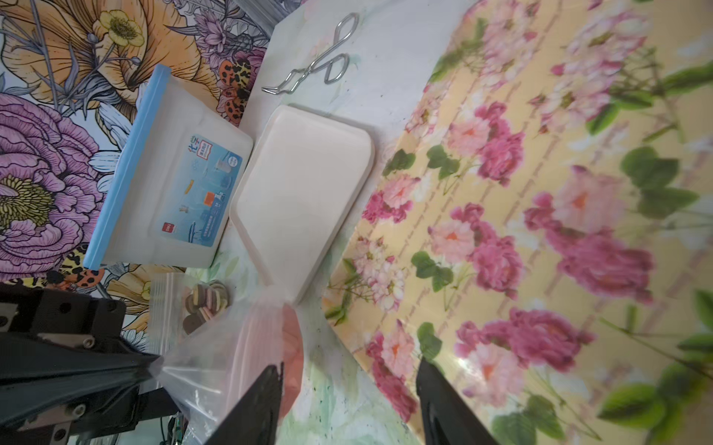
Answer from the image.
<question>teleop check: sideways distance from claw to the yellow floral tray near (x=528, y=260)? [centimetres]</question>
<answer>Close to 10.8 centimetres right.</answer>
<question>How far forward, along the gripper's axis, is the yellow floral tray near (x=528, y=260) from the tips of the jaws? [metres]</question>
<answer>0.067 metres ahead.</answer>
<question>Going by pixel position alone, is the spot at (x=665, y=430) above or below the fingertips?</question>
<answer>The spot at (x=665, y=430) appears below the fingertips in the picture.</answer>
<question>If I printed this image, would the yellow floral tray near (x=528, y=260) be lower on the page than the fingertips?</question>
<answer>No.</answer>
